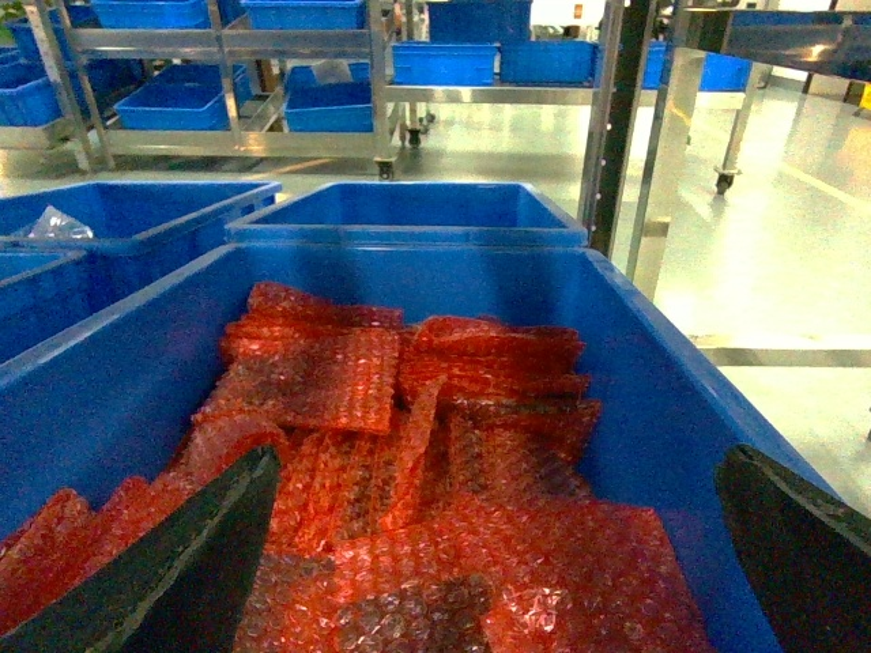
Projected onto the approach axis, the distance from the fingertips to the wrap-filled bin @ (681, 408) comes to 141 mm.
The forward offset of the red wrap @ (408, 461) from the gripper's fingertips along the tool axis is 163 mm.
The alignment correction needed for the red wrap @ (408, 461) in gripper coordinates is 32 mm left and 152 mm down.
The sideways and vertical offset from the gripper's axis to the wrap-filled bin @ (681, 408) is 105 mm right and 94 mm down.
